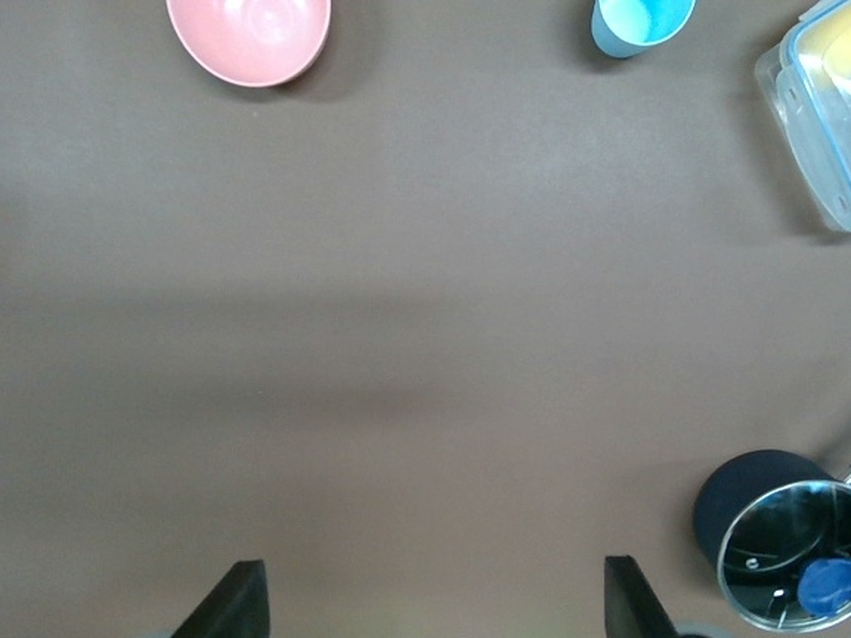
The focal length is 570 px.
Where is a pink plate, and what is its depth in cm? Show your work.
Position in the image: (251, 43)
Edge pixels: (183, 43), (322, 43)
Size in pixels = 322 - 183 = 139 px
Actual size ≈ 11.4 cm
Distance from the camera = focal length * actual size / size in pixels = 570 * 11.4 / 139 = 46.7 cm
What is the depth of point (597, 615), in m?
0.676
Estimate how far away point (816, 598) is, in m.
0.525
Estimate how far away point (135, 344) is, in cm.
59.2
